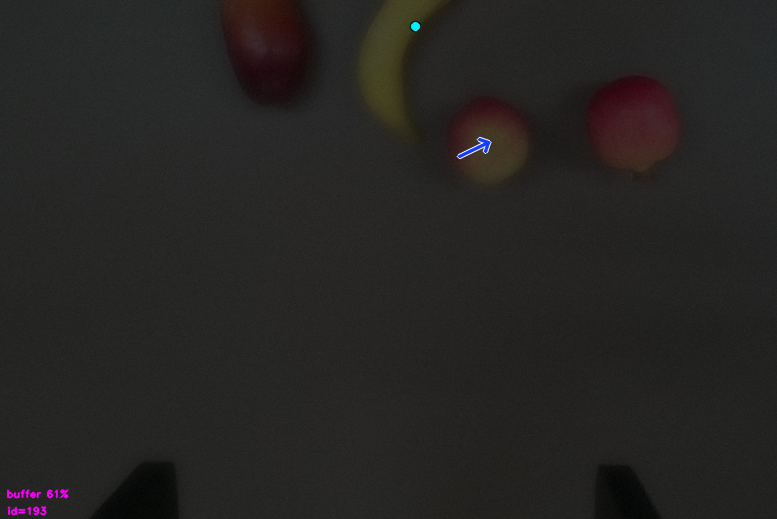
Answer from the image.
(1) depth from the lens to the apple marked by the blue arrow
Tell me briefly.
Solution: Roughly 0.580 m.
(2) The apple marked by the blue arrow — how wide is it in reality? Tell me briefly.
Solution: Around 0.069 m, I'd say.
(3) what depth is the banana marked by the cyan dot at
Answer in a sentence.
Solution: It's 0.597 m away.
